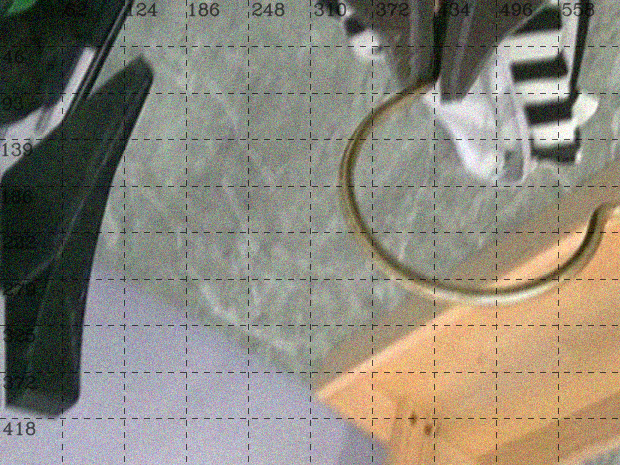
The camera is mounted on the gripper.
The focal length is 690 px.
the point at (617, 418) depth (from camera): 0.67 m
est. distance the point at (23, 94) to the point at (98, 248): 0.29 m
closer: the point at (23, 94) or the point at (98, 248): the point at (23, 94)
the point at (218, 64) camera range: 0.57 m
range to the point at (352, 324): 0.73 m
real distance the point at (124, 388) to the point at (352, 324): 0.23 m
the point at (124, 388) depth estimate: 0.73 m
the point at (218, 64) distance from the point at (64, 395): 0.39 m
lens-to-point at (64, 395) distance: 0.23 m
